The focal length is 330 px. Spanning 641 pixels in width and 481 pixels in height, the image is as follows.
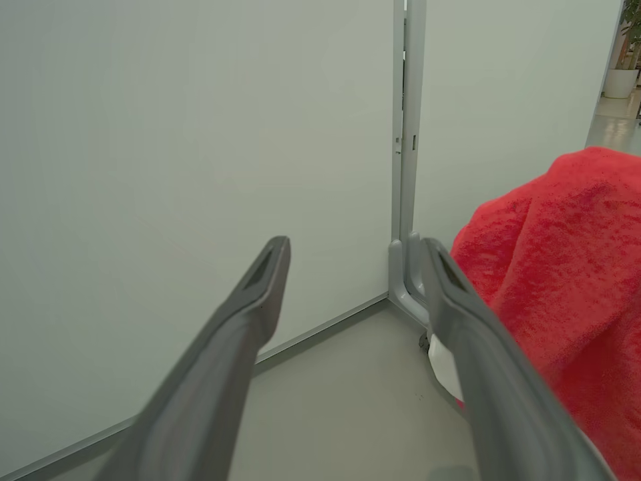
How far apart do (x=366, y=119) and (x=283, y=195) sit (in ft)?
0.775

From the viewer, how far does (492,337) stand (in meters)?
0.069

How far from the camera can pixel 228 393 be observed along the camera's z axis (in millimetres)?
67

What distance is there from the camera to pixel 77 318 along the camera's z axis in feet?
1.742

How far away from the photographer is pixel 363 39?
0.587 m

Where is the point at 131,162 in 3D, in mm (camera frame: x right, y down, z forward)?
(-274, -115, 483)

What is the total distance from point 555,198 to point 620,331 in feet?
0.248

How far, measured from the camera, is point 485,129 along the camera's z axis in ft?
2.836

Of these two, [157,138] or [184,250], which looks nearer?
[157,138]

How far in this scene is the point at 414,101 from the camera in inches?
27.91

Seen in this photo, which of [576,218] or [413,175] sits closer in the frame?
[576,218]

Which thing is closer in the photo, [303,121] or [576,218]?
[576,218]

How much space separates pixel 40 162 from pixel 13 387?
0.362m

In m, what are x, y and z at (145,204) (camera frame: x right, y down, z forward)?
(-0.268, -0.057, 0.516)

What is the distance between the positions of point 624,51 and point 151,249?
5595 millimetres

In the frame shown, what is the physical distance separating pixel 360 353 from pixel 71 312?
596 mm

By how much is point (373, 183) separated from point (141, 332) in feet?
1.793

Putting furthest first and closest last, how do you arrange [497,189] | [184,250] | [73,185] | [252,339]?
[497,189] → [184,250] → [73,185] → [252,339]

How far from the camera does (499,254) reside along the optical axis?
192 millimetres

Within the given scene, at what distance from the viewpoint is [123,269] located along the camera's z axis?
53.8cm

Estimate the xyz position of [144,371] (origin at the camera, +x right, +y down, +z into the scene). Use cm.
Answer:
(-32.5, 24.2, 62.5)

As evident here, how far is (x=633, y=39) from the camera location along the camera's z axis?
3360mm

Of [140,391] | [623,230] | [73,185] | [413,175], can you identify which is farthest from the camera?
[413,175]
